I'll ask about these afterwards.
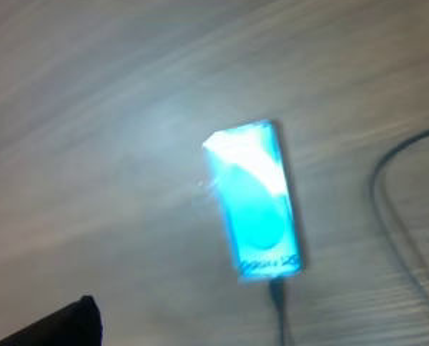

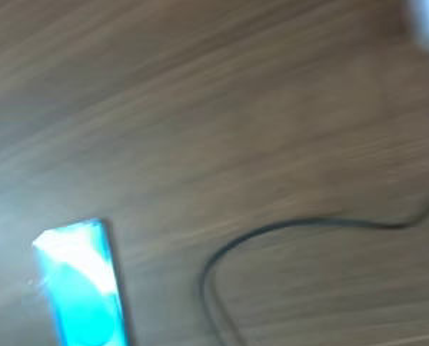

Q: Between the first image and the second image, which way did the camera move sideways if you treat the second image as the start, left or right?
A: Left.
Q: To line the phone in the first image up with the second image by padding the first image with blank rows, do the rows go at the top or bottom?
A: Top.
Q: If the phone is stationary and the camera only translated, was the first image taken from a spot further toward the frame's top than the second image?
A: No.
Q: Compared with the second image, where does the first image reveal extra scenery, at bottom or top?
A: Bottom.
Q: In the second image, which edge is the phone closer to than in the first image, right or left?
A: Left.
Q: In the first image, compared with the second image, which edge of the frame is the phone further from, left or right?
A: Left.
